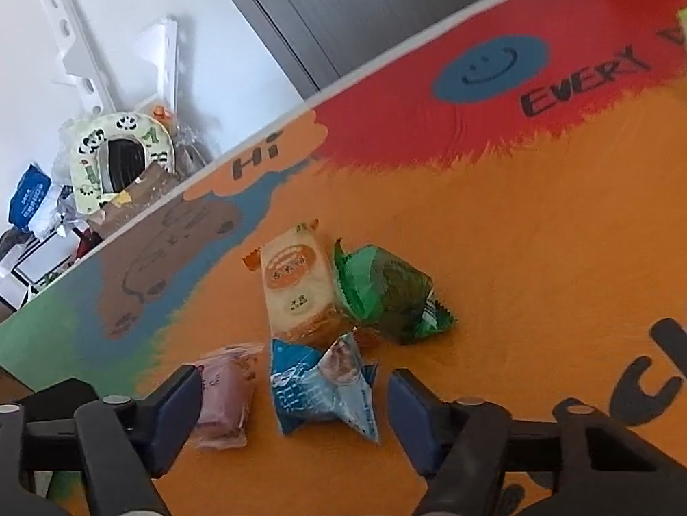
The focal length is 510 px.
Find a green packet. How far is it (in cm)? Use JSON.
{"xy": [386, 295], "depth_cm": 19.8}
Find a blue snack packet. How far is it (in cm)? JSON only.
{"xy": [313, 385], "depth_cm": 19.3}
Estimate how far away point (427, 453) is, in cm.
9.2
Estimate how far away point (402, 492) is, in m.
0.171
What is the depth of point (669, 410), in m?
0.130
